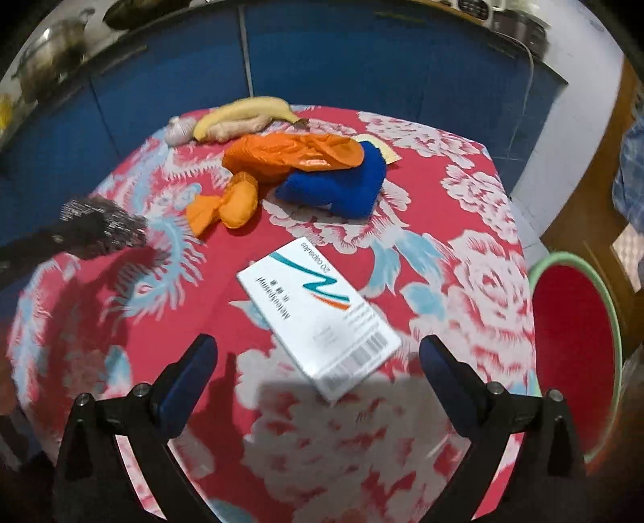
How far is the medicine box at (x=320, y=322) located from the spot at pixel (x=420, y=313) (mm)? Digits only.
67
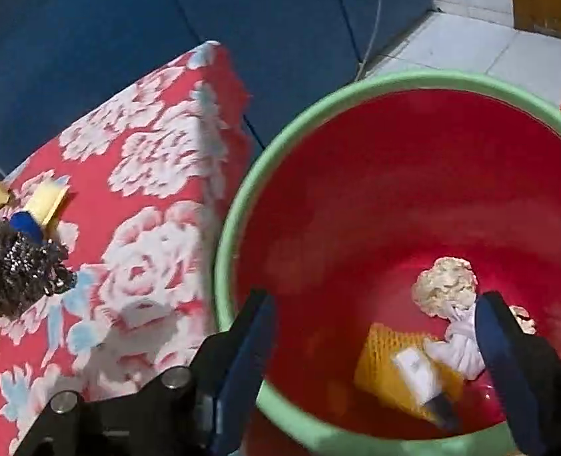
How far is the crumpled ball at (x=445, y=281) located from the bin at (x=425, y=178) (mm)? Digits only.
127
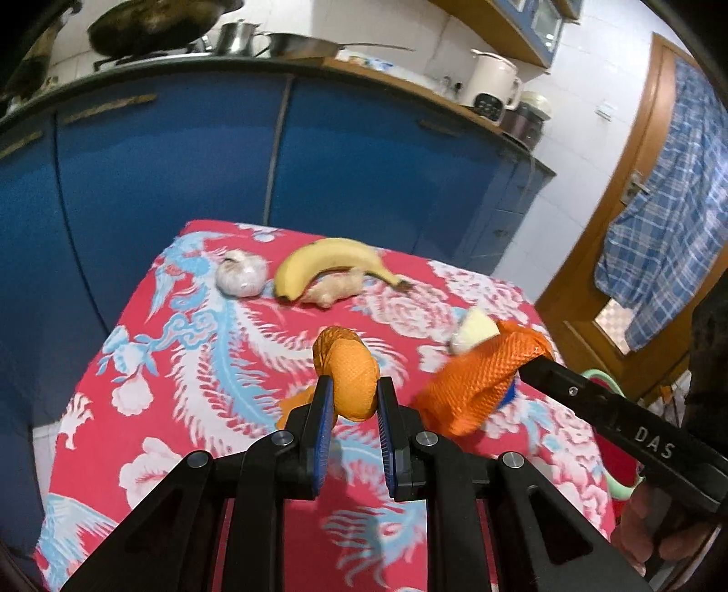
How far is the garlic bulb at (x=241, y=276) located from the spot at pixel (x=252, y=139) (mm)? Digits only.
280
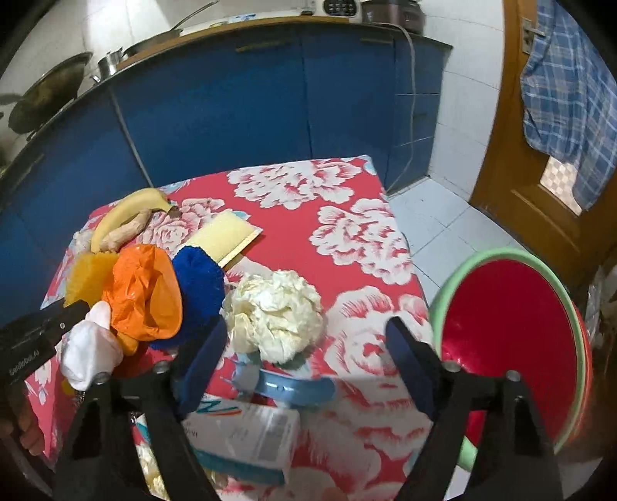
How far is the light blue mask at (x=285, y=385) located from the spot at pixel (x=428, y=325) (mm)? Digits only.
112
